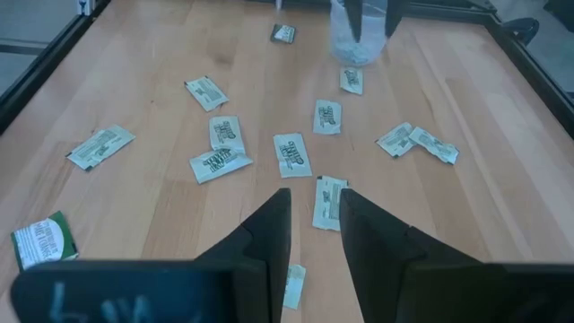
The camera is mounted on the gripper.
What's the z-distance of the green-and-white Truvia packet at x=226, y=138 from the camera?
0.338 m.
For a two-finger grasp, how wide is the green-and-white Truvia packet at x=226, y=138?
0.036 m.
